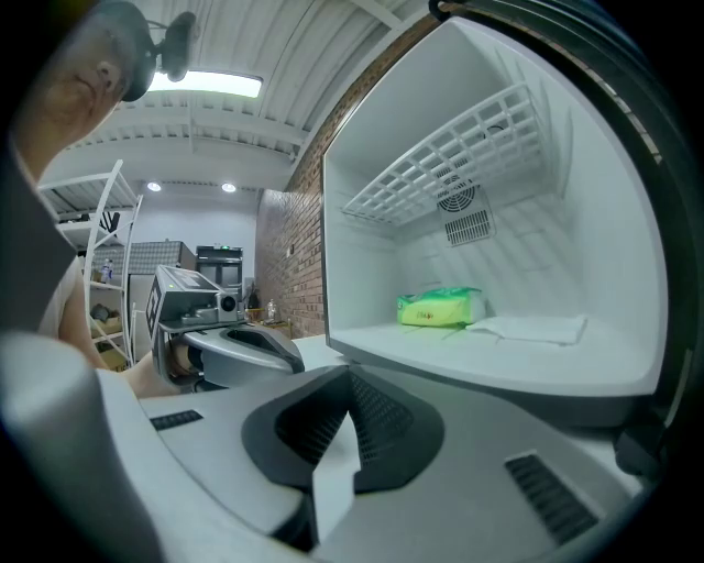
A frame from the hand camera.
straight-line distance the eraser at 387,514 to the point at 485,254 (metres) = Eraser not found.
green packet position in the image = 440,308
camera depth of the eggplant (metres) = Not in the image.
